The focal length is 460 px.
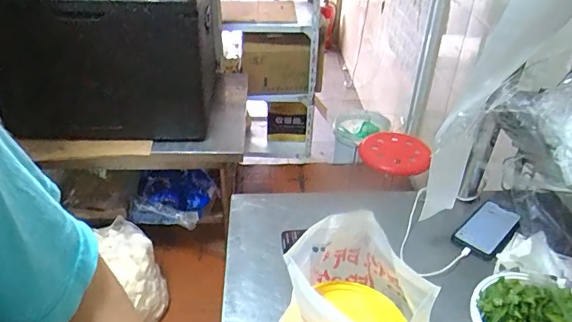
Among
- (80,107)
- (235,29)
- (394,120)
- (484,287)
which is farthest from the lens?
(394,120)

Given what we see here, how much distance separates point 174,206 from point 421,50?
1.349 m

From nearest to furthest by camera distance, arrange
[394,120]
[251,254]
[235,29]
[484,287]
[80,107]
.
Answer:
[484,287] < [251,254] < [80,107] < [235,29] < [394,120]

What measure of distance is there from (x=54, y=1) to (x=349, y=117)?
175.6 centimetres

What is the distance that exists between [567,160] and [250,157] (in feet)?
7.099

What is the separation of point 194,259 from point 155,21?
0.989 meters

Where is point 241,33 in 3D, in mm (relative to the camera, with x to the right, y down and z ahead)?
(-239, -685, 2448)

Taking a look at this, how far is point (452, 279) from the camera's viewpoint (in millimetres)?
797

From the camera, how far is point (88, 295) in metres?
0.345

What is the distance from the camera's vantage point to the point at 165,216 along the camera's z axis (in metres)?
1.747

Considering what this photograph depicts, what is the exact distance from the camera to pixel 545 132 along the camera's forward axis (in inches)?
26.36

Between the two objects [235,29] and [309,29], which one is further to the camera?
[235,29]

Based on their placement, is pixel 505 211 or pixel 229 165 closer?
pixel 505 211

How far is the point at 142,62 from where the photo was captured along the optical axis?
5.008ft

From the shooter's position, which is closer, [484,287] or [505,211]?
[484,287]

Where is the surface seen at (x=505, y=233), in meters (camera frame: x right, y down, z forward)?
(0.417, 0.139, 0.869)

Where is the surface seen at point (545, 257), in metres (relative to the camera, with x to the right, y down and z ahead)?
(0.404, 0.150, 0.711)

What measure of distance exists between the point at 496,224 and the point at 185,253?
138.0 centimetres

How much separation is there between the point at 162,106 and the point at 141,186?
1.138 ft

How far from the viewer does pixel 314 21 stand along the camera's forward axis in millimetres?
2227

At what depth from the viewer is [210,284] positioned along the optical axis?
1.915 metres

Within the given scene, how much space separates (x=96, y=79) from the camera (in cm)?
156.5

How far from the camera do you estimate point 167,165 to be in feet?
5.491
